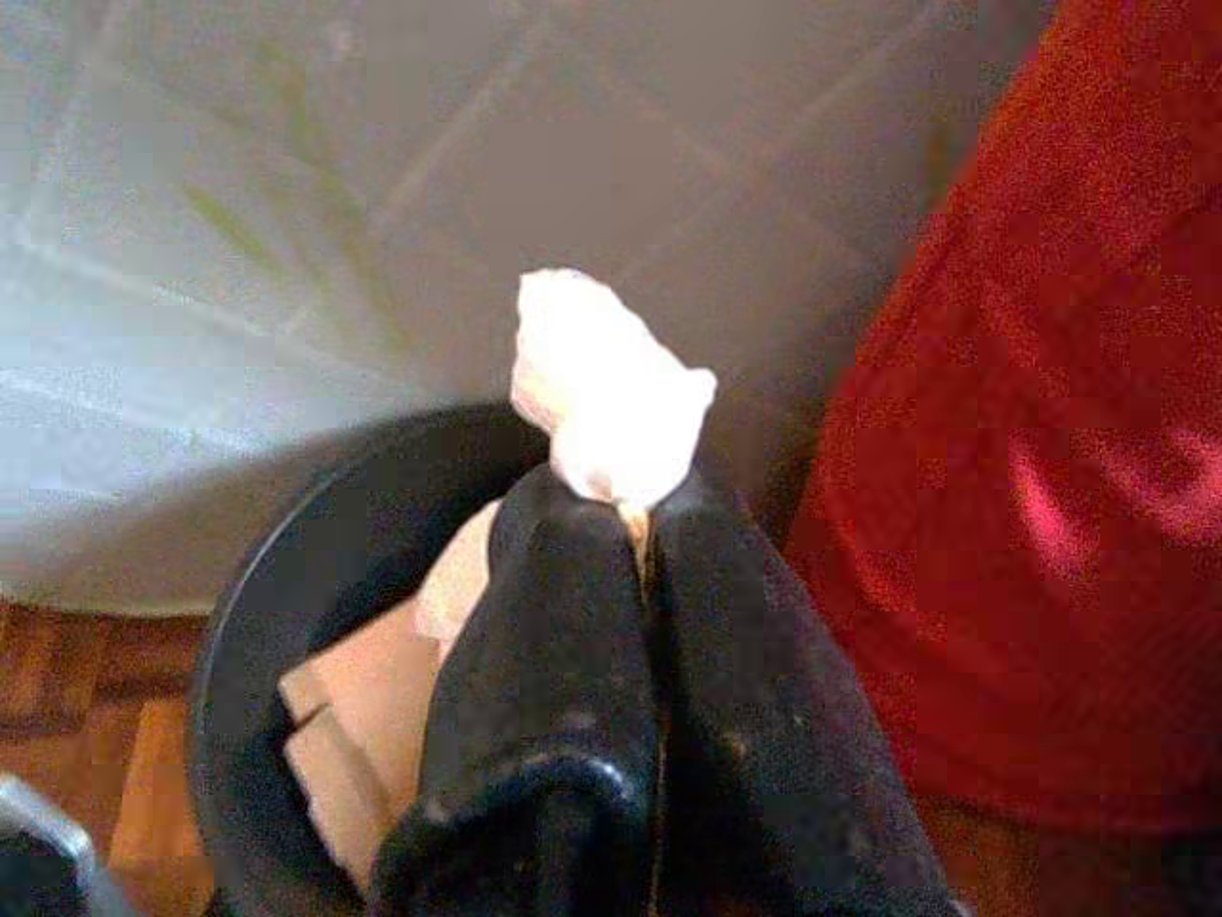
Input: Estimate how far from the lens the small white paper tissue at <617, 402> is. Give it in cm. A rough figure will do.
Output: 8 centimetres.
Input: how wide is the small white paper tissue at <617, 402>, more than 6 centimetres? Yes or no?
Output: No
